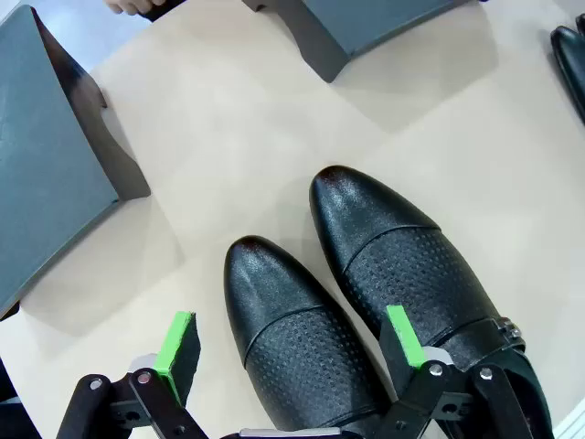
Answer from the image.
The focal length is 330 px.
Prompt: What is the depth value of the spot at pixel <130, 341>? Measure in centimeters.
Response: 25.8

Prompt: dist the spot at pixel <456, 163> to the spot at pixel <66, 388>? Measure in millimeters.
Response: 435

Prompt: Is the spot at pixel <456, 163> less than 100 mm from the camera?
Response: No.

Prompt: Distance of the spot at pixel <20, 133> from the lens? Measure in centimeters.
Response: 19.9

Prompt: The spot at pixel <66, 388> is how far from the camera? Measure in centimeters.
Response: 25.9

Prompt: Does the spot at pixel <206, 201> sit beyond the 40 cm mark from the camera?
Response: No.

